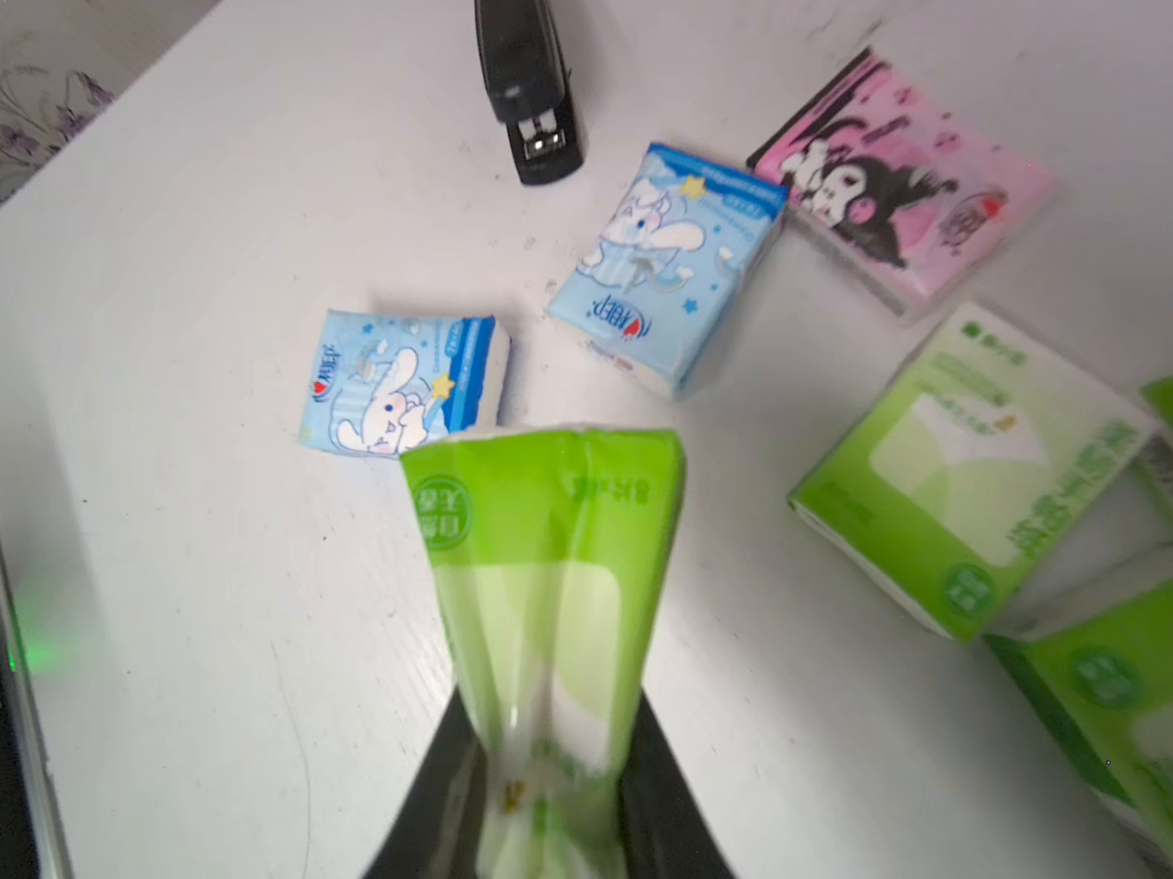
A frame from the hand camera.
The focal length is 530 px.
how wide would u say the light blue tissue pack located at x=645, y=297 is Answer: 0.048 m
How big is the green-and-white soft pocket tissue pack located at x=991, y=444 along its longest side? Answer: 0.073 m
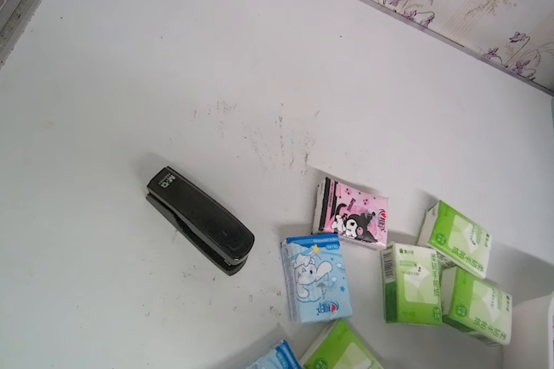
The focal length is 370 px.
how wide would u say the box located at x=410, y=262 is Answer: 0.057 m
